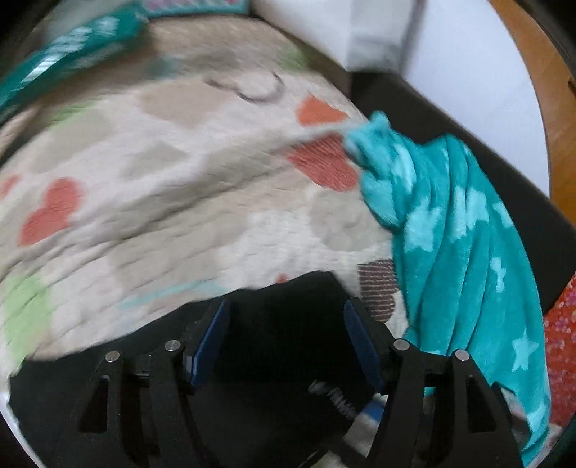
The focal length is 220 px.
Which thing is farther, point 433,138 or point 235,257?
point 433,138

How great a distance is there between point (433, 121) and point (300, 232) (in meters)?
0.316

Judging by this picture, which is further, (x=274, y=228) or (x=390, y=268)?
(x=390, y=268)

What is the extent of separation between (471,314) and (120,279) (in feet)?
1.026

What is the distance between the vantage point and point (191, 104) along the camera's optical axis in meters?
0.209

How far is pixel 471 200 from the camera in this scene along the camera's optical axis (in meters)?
0.171

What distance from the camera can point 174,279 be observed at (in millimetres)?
155

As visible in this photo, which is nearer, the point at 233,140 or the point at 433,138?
the point at 233,140

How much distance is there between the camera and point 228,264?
176 millimetres

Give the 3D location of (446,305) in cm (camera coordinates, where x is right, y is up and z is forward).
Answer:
(15.1, -6.0, 16.4)

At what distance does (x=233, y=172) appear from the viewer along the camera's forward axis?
7.29 inches

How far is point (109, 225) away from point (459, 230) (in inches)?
12.14

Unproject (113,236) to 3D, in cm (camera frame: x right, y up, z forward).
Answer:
(-13.8, 0.5, 13.5)

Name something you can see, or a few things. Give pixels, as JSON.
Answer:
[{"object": "folded black pants", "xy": [288, 324]}]

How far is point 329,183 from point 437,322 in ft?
0.603

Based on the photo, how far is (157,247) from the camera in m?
0.157

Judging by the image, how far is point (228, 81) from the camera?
0.240 meters

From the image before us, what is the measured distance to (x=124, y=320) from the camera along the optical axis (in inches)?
5.05
